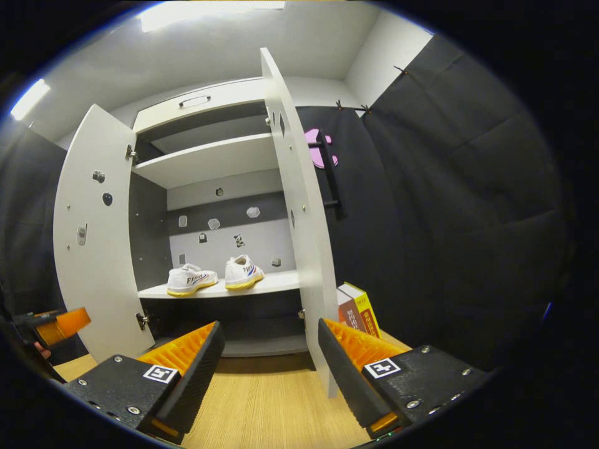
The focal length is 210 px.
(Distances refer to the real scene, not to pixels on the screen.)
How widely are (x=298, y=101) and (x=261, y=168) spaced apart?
1488mm

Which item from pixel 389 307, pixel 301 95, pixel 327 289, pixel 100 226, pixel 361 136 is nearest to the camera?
pixel 327 289

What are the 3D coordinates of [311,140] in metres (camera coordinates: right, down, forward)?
(0.084, -0.529, 1.017)

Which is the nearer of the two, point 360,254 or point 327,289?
point 327,289

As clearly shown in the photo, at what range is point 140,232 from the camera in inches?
19.24

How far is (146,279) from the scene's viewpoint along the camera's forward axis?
472mm

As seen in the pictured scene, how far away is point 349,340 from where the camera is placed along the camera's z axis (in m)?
0.11

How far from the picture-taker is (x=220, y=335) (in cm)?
12.7

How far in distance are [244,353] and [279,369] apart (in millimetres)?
161

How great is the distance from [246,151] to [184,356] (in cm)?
64.1

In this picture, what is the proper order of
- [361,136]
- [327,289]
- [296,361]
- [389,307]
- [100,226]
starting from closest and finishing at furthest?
1. [327,289]
2. [100,226]
3. [296,361]
4. [389,307]
5. [361,136]

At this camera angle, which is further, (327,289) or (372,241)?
(372,241)

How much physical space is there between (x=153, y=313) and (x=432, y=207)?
1.21 metres

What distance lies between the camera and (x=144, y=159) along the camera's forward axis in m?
0.52

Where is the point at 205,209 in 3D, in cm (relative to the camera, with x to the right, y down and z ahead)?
(-37.0, -7.2, 72.7)

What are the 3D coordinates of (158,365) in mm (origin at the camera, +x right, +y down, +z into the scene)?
(-71, 88, 61)

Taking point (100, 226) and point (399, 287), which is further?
point (399, 287)

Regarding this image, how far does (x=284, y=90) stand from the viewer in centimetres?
25.1

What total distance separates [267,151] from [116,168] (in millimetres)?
495

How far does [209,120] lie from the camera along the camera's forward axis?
1.847ft

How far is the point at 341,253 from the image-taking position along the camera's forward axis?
36.40 inches

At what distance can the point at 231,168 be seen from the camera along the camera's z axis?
2.274ft

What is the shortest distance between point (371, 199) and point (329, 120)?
63.1 centimetres
